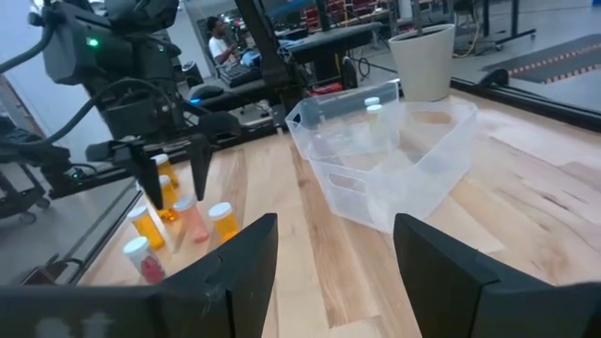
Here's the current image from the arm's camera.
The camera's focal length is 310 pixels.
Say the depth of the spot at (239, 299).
The spot at (239, 299) appears at a camera distance of 7.0 centimeters.

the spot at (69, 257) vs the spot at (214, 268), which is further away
Of the two, the spot at (69, 257) and the spot at (214, 268), the farther is the spot at (69, 257).

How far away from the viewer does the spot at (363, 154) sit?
Measured from the camera, the spot at (363, 154) is 53.4 centimeters away.

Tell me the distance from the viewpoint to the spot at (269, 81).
The photo places the spot at (269, 81) at a depth of 67.5 centimeters.

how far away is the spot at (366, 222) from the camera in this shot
The estimated depth of the spot at (366, 222) from the camera is 35.7 centimeters.

